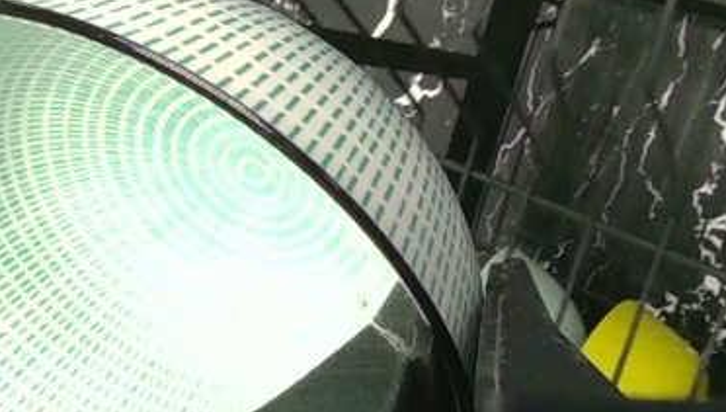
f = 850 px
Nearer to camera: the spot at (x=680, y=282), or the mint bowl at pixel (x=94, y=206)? Of the mint bowl at pixel (x=94, y=206) and the spot at (x=680, y=282), the one nearer the lens is the mint bowl at pixel (x=94, y=206).
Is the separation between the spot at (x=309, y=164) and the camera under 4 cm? no
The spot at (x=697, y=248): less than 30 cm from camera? no
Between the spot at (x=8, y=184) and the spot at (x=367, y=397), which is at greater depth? Seen from the camera, of the spot at (x=8, y=184) and the spot at (x=367, y=397) the further one is the spot at (x=8, y=184).
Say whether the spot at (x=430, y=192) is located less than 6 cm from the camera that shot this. no
